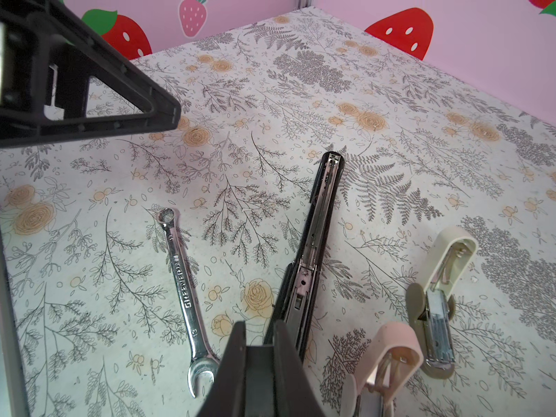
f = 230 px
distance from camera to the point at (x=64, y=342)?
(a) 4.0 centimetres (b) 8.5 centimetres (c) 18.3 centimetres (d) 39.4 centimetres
c
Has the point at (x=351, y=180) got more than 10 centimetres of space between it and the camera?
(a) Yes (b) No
a
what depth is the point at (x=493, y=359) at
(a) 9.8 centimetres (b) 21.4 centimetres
b
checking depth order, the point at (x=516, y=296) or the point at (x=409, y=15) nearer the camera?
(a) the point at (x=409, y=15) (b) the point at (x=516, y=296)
b
